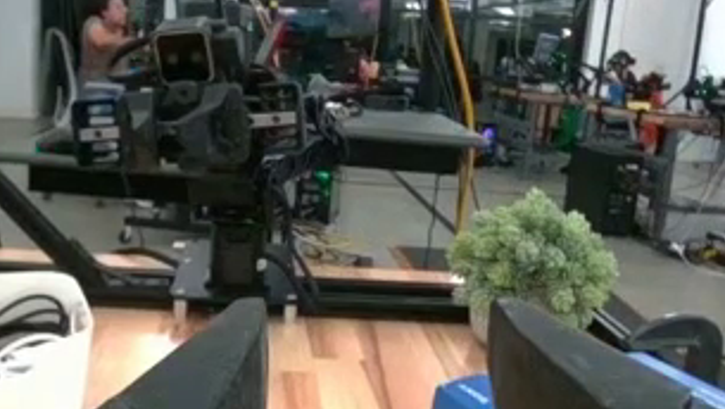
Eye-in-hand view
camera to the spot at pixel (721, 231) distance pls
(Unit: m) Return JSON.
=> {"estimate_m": 4.64}
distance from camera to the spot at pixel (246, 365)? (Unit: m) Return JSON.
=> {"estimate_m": 0.08}
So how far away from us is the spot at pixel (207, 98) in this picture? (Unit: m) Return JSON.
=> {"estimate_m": 0.57}
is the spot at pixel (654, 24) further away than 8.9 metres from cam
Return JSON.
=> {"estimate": false}
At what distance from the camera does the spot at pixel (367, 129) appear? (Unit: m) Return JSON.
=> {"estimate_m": 1.27}
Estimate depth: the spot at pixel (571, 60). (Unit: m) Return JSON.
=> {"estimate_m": 5.27}
